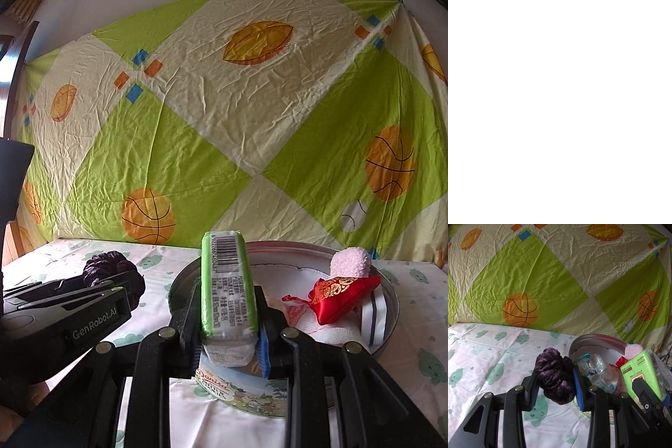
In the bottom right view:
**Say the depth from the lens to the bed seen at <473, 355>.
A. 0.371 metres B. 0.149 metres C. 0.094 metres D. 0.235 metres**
D

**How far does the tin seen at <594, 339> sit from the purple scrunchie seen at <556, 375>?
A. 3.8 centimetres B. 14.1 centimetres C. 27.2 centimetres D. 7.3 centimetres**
C

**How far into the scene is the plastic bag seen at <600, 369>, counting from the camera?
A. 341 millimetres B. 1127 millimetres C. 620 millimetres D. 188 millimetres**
D

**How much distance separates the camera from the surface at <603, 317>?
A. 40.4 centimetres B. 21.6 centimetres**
A

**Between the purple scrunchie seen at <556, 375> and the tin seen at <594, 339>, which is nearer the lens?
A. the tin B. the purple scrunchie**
B

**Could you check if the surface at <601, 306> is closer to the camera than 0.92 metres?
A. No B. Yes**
B

